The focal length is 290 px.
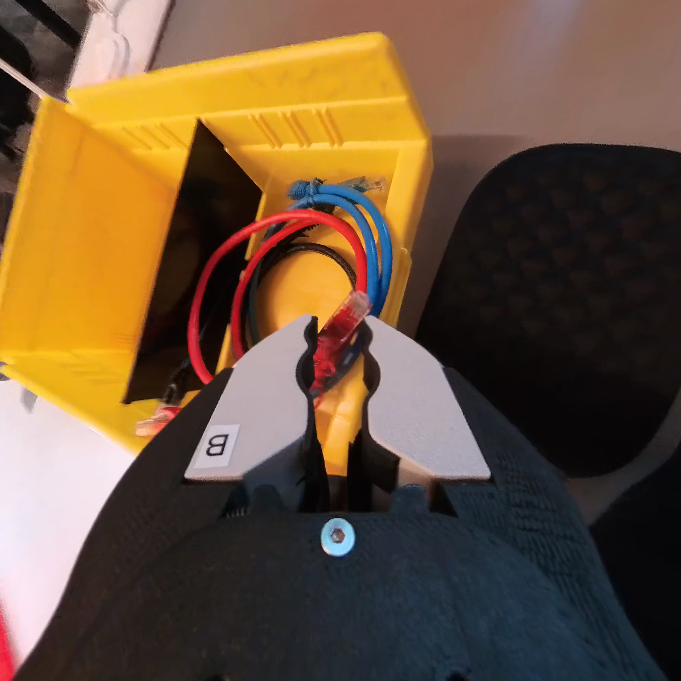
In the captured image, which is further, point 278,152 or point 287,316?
point 287,316

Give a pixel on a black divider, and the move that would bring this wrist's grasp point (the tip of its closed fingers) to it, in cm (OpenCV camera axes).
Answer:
(199, 258), offset (-10.3, -5.1, 6.6)

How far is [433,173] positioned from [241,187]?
0.485 ft

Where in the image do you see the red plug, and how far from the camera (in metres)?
[342,331], 0.130 metres

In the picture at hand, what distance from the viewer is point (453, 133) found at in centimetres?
20.5

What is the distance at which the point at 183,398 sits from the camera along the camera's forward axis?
7.82 inches

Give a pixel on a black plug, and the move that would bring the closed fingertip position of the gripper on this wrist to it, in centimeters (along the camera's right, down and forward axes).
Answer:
(177, 383), offset (-11.3, 4.0, 5.5)

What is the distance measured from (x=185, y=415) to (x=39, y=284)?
269 mm

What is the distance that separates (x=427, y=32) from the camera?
21.9 cm

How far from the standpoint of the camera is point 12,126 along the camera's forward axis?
1101 mm

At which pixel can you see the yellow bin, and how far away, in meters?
[228, 110], 0.172 meters

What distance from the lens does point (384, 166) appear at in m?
0.175

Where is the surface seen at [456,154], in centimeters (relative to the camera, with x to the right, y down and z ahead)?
(8.2, -13.2, 20.3)

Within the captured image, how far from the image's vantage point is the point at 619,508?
0.152 metres

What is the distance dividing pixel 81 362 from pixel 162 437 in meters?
0.251

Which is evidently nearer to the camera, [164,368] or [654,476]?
[654,476]

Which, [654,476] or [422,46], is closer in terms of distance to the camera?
[654,476]

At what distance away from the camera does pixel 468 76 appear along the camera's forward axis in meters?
0.205

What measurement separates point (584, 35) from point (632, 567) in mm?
310

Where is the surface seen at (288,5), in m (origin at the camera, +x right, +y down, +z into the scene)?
(-0.050, -0.322, 0.275)

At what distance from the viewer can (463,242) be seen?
0.179 m
